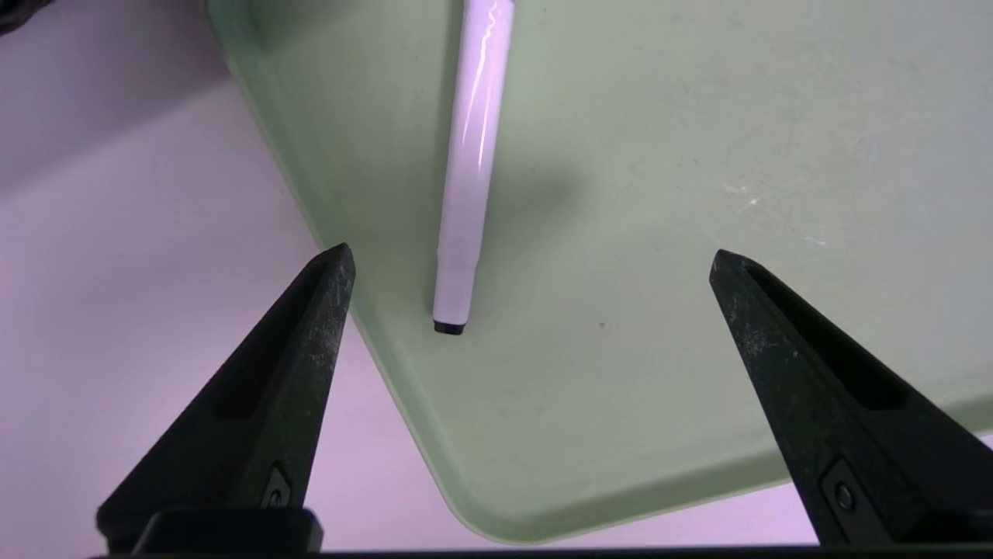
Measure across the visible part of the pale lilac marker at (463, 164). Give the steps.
True span ≈ 1.6 cm
Edge pixels: (447, 163), (492, 168)
Span in the image = sqrt((492 - 447)^2 + (168 - 163)^2) = 45 px
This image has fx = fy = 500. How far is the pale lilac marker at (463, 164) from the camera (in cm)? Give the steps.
Distance = focal length * true span / span in the image = 500 * 1.6 / 45 = 17.8 cm
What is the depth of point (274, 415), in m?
0.076
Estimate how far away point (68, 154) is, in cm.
20.0
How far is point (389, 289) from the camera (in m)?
0.204
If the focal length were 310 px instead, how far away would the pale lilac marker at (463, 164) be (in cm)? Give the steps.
Distance = focal length * true span / span in the image = 310 * 1.6 / 45 = 11.0 cm
